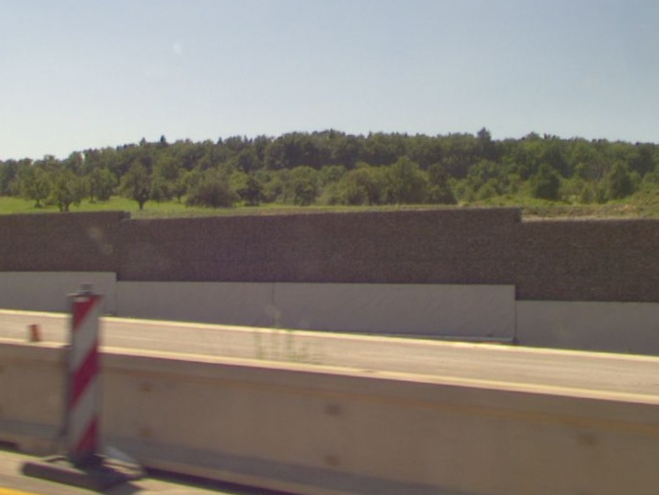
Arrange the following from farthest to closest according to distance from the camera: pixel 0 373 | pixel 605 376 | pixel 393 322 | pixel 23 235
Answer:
pixel 23 235, pixel 393 322, pixel 605 376, pixel 0 373

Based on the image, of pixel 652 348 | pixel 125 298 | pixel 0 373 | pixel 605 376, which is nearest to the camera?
pixel 0 373

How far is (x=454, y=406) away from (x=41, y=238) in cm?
3522

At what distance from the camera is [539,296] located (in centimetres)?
3792

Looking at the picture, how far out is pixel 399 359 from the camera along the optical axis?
2826cm

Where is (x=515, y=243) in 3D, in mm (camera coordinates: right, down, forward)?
(7295, -181, 38418)

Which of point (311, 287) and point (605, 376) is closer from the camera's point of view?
point (605, 376)

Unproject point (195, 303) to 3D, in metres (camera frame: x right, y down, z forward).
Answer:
(-6.48, 2.57, 44.62)

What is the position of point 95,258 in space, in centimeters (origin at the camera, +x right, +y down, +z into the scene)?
(-1214, 58, 4769)

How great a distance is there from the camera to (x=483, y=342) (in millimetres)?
38096

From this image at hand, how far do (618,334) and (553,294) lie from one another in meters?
2.84

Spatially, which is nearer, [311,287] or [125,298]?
[311,287]

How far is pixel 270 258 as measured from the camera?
43.2 metres

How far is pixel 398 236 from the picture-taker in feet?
133

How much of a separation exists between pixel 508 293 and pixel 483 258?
1.75 metres

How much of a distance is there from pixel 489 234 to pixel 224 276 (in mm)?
12747

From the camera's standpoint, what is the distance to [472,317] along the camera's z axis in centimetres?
3879

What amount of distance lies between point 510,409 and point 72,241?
3395 centimetres

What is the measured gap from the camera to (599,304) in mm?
36744

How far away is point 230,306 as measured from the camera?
4381cm

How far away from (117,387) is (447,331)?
109 feet

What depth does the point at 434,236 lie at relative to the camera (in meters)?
39.8

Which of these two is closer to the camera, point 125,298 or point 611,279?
point 611,279
